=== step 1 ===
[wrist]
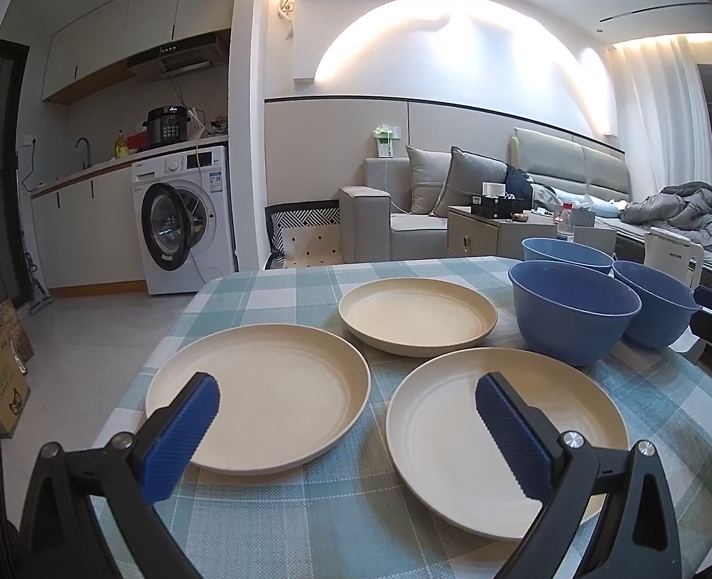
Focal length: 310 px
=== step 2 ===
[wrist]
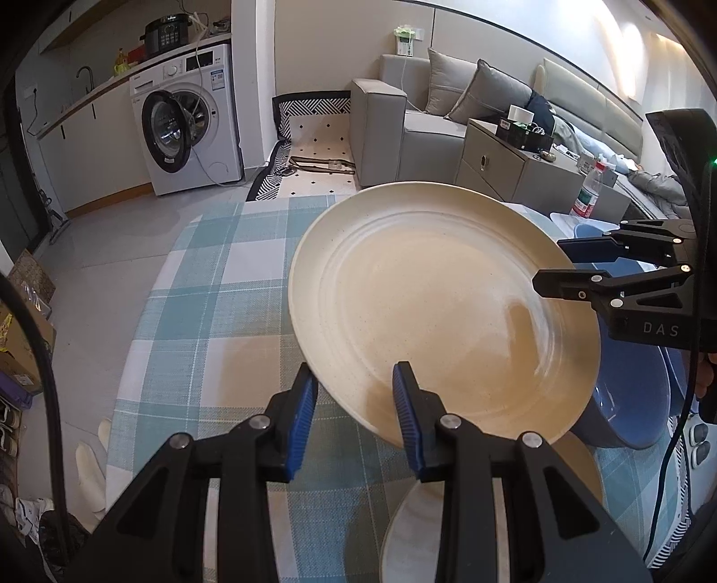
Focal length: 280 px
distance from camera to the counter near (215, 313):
0.3m.
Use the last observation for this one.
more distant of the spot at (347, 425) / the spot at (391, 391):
The spot at (347, 425).
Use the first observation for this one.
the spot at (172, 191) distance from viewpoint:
1.2m.
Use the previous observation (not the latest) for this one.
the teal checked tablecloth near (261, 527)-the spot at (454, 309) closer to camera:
The teal checked tablecloth near (261, 527).
